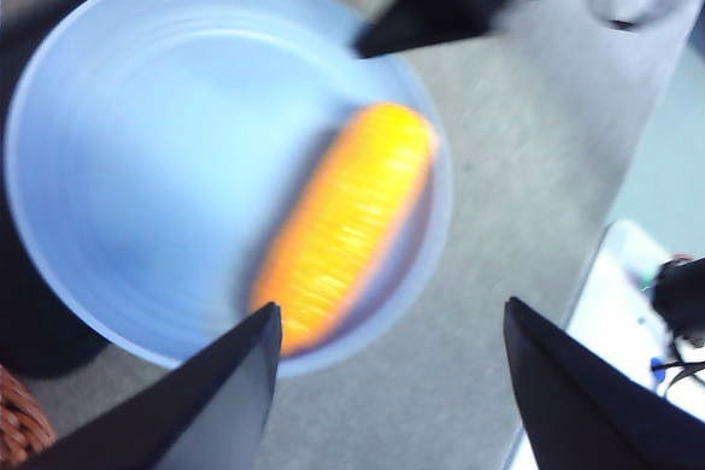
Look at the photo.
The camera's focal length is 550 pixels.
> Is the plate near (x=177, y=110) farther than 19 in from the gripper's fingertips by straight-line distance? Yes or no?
no
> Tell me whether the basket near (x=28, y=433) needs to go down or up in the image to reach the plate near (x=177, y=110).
up
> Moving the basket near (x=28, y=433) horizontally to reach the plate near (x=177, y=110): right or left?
right
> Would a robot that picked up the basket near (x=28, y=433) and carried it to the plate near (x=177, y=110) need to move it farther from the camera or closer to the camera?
farther
